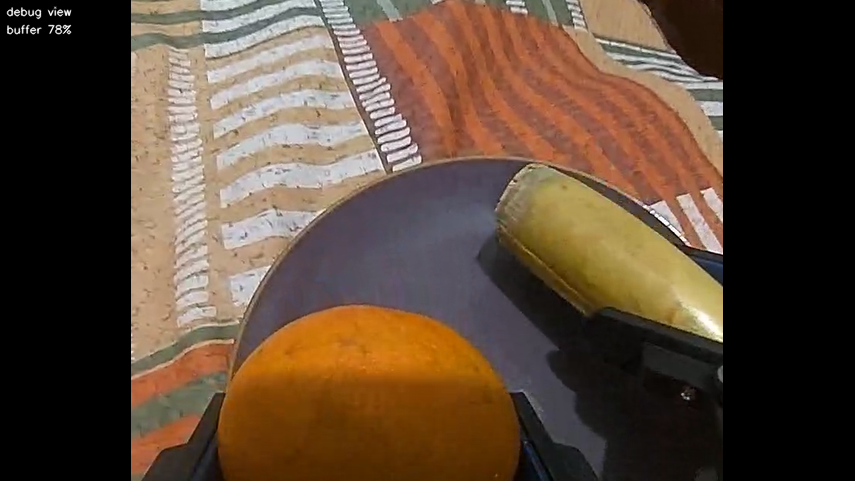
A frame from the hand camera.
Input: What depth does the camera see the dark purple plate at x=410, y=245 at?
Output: 17.3 cm
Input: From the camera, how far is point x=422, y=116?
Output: 22.4 cm
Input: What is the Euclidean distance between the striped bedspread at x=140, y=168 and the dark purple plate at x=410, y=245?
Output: 13.5 cm
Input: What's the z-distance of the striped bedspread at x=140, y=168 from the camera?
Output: 19.4 cm
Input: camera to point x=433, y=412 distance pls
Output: 7.6 cm
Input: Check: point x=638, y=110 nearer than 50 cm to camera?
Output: yes
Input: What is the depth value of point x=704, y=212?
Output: 21.8 cm
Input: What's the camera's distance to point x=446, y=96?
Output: 23.2 cm
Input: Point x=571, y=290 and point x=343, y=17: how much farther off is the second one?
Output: 13.2 cm
